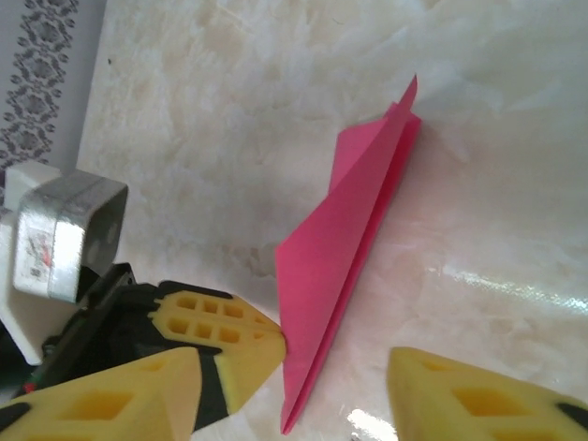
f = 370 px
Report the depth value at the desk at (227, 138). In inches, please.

approx. 12.4 in

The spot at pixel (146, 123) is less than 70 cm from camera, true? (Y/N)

Y

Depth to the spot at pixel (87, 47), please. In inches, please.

approx. 23.6 in

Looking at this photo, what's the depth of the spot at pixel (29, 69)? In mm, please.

approx. 561 mm

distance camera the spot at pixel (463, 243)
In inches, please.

approx. 6.8 in

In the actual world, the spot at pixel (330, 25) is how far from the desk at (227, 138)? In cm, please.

approx. 12.1 cm

